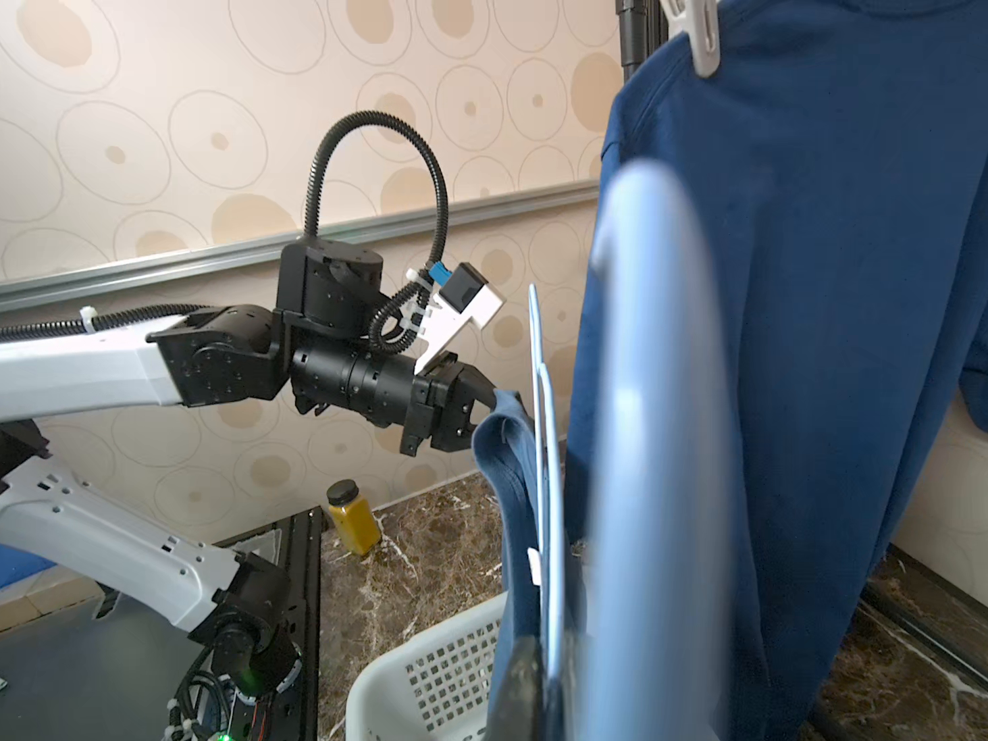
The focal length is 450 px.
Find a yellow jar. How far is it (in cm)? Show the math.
Pixel: (346, 502)
Edge pixels: (336, 482), (368, 551)
Span in the image = sqrt((368 - 336)**2 + (551 - 482)**2) = 76 px
Real span ~ 11.5 cm
Distance from the camera = focal length * real span / span in the image = 450 * 11.5 / 76 = 68.1 cm
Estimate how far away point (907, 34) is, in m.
0.26
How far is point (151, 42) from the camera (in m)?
0.52
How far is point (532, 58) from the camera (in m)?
0.69
